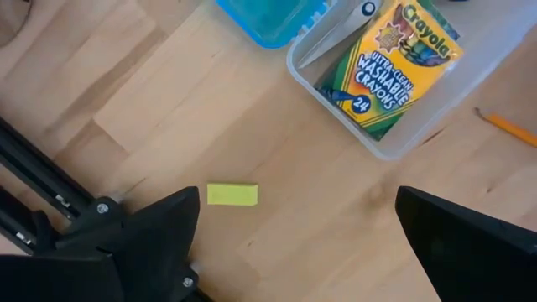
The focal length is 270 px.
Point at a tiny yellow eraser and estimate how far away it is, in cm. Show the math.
Position in the image: (232, 195)
Endpoints: (206, 194), (258, 194)
Size in pixels = 258 - 206 = 52 px
Real size: about 5.1 cm
Distance = focal length * real size / size in pixels = 270 * 5.1 / 52 = 26.5 cm
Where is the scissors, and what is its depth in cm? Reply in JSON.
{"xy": [331, 38], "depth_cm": 24.3}
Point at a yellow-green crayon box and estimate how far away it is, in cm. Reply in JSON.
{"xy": [388, 67], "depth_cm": 21.9}
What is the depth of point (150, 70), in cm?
24.9
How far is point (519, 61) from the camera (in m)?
0.260
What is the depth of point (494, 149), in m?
0.277
